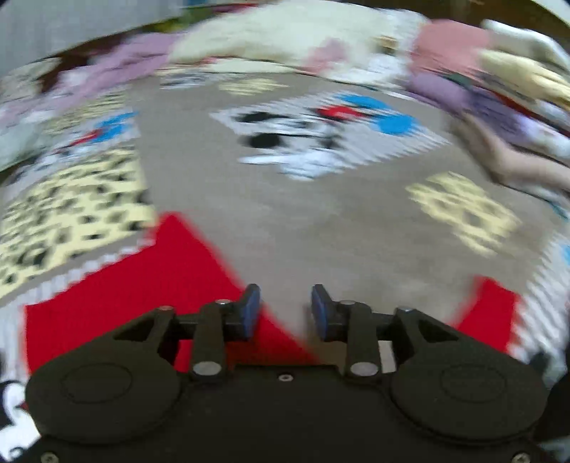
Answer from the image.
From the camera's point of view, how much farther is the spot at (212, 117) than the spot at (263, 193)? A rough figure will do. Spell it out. Six inches.
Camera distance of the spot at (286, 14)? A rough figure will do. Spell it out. Twenty-seven inches.
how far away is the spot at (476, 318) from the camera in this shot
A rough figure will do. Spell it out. Seven inches.
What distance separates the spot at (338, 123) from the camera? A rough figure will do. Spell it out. Eighteen inches.
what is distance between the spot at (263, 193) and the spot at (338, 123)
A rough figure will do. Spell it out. Ten inches.
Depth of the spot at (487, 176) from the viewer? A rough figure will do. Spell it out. Fourteen inches.
